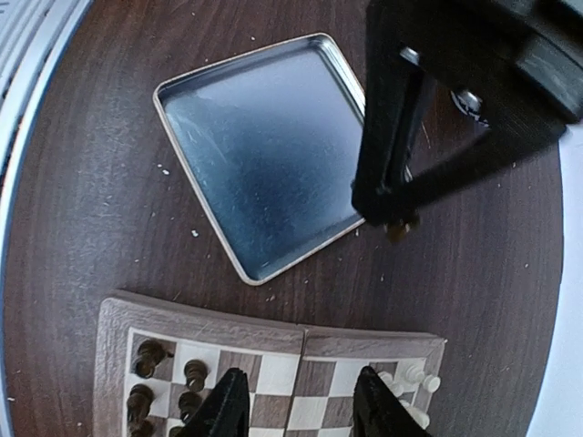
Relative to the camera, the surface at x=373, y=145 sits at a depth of 10 centimeters.
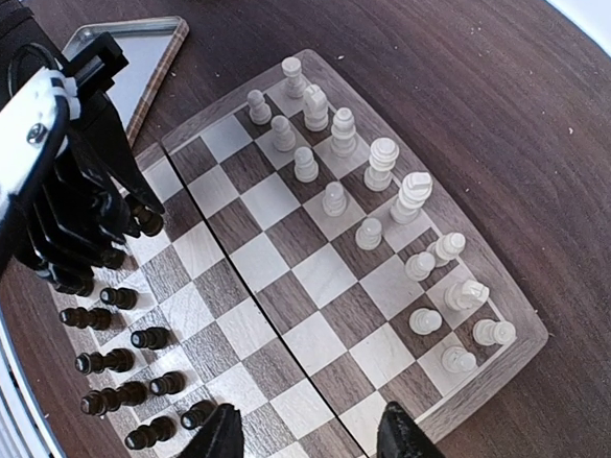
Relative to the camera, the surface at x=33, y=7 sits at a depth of 40 centimeters.
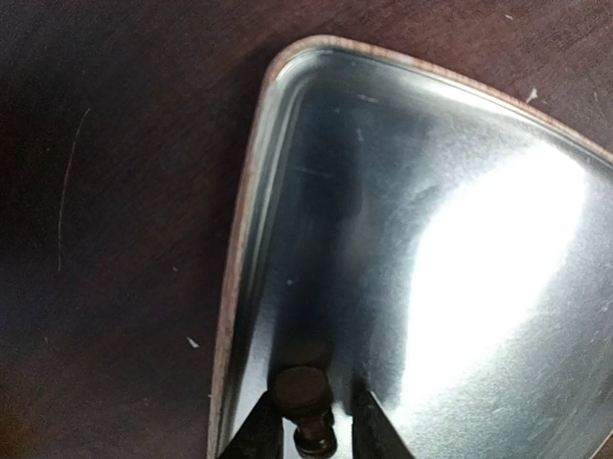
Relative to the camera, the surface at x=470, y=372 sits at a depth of 9 centimeters.
